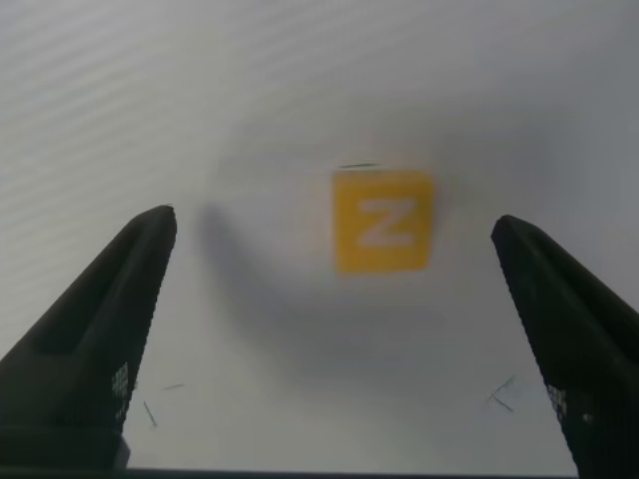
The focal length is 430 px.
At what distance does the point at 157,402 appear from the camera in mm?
173

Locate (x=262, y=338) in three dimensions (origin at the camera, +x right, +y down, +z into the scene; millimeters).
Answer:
(-22, 38, 164)

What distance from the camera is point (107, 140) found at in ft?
0.43

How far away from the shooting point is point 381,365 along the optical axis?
172mm

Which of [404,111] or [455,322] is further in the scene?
[455,322]

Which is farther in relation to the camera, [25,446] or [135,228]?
[135,228]

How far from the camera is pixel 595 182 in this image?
0.15 meters

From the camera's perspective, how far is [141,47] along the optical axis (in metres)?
0.12

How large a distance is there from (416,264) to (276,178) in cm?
5.3

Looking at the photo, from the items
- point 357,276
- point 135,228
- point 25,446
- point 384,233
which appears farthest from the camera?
point 357,276

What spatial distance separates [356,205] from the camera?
0.13 m

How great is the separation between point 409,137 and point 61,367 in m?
0.11

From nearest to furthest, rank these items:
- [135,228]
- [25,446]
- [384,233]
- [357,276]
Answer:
1. [25,446]
2. [135,228]
3. [384,233]
4. [357,276]

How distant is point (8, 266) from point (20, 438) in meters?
0.11

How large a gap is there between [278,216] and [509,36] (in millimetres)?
88

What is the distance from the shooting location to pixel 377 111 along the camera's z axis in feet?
0.44

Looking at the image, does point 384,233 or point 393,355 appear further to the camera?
point 393,355

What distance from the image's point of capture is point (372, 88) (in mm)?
132

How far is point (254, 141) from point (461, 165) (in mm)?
67

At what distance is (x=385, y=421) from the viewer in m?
0.18

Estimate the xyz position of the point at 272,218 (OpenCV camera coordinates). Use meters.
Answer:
(-0.016, -0.007, 0.146)

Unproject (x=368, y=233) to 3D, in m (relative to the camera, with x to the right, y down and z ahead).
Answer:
(0.015, -0.002, 0.134)

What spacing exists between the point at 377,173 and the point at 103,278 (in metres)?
0.09
